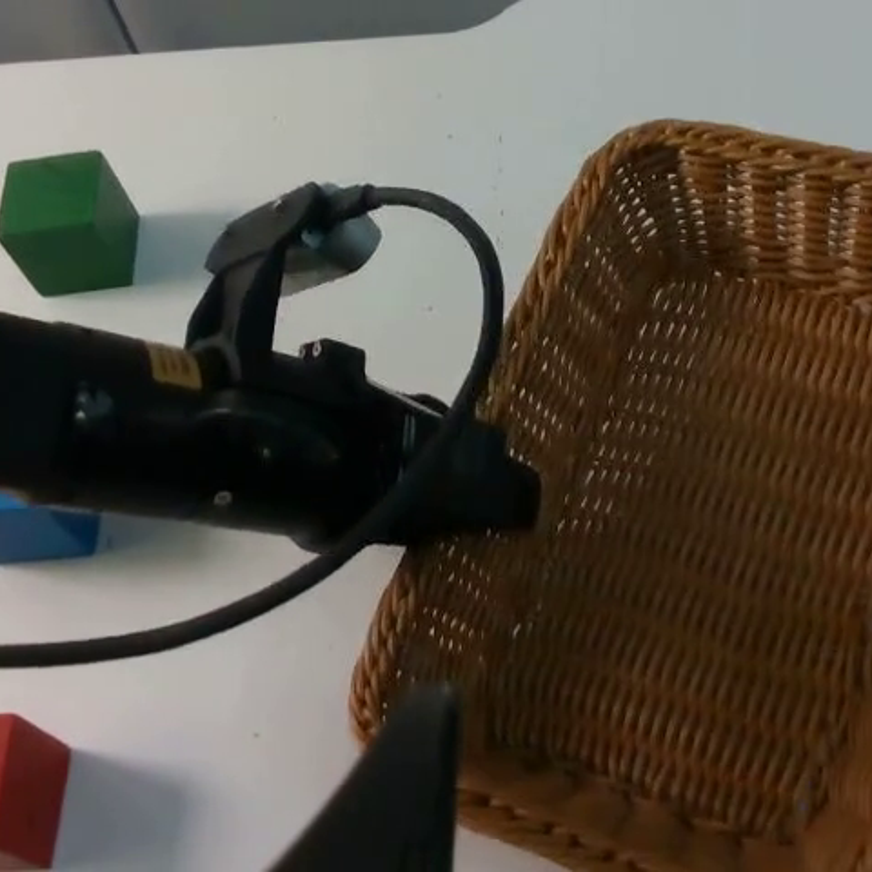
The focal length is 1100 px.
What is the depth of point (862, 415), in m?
0.497
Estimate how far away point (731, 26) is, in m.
0.641
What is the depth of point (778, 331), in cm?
52.7
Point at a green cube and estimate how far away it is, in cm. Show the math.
Location: (69, 222)
Endpoints: (56, 157), (77, 292)
Apparent span = sqrt((77 - 56)**2 + (292 - 157)**2) = 137 px
Physical span ~ 6.8 cm
Distance from the camera = focal length * physical span / apparent span = 1100 * 6.8 / 137 = 54.6 cm
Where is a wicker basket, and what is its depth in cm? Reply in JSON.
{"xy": [780, 358], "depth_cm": 51.9}
